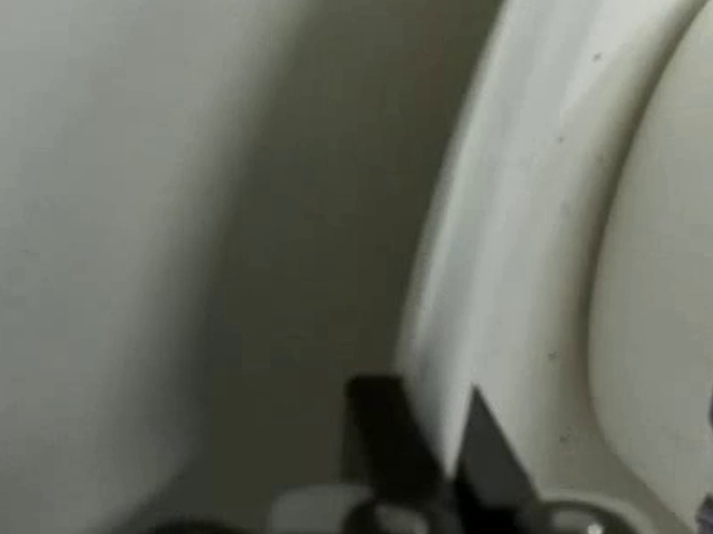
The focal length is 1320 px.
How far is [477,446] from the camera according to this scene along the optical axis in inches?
5.89

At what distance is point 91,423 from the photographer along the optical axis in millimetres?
155

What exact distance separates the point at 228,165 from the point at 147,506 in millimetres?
45

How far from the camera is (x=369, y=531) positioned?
0.127m

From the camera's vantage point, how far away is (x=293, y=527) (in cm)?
13.8

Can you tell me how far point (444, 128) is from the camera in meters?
0.197

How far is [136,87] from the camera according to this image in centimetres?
14.6

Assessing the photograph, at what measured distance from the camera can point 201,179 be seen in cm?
15.9

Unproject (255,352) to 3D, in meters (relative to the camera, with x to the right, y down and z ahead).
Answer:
(-0.014, 0.012, 0.177)

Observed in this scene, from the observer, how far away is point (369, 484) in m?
0.141

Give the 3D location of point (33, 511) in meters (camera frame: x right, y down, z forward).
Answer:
(-0.038, 0.029, 0.151)

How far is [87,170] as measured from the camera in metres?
0.143

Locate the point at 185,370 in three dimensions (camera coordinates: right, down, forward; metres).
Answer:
(-0.022, 0.013, 0.166)

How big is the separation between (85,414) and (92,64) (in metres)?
0.042
